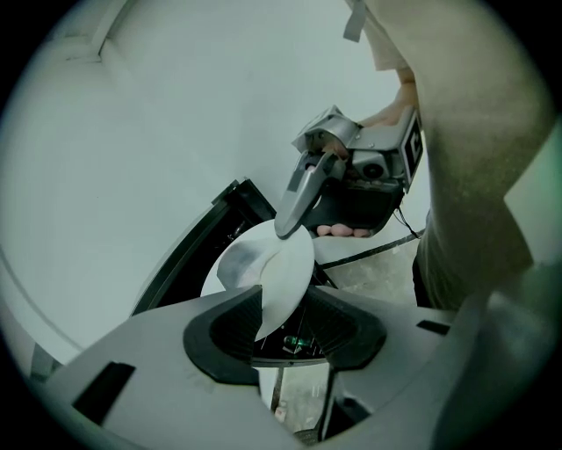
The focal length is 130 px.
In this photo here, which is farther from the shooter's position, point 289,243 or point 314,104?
point 314,104

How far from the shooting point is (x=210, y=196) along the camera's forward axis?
2.421 ft

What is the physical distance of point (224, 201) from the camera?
0.313 m

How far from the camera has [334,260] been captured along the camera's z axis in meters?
1.060

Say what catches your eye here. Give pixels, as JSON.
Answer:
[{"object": "plate", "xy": [276, 272]}]

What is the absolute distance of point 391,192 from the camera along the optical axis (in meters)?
0.106

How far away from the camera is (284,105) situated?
45.6 centimetres

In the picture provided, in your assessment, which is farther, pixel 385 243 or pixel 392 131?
pixel 385 243

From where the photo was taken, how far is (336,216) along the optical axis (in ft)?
0.462

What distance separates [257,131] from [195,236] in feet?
1.755

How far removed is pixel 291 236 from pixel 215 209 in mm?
229

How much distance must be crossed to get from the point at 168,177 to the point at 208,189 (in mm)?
239

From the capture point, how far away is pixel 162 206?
1.633 feet

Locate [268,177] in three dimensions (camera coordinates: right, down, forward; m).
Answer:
(-0.075, -0.236, 0.664)

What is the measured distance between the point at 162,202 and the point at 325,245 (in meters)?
1.032

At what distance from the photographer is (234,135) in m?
0.541

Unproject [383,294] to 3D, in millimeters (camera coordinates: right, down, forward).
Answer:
(736, 524, 761)

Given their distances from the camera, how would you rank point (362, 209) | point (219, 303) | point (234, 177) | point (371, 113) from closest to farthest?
point (219, 303) → point (362, 209) → point (371, 113) → point (234, 177)
